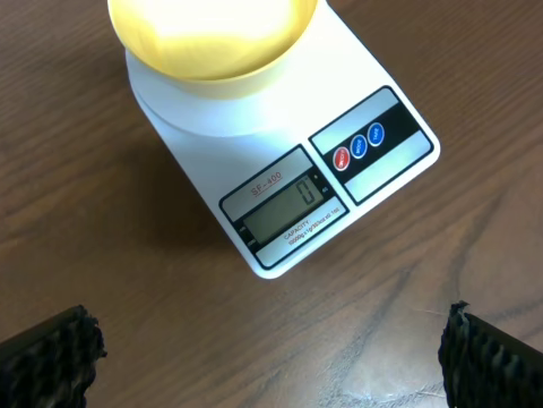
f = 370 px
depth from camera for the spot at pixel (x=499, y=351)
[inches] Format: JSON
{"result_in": 3.0}
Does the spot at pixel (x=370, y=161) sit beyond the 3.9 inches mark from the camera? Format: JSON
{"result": true}
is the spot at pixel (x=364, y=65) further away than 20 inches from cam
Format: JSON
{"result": false}
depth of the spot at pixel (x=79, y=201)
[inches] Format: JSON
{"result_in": 10.5}
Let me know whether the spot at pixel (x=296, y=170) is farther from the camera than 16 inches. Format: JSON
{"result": false}
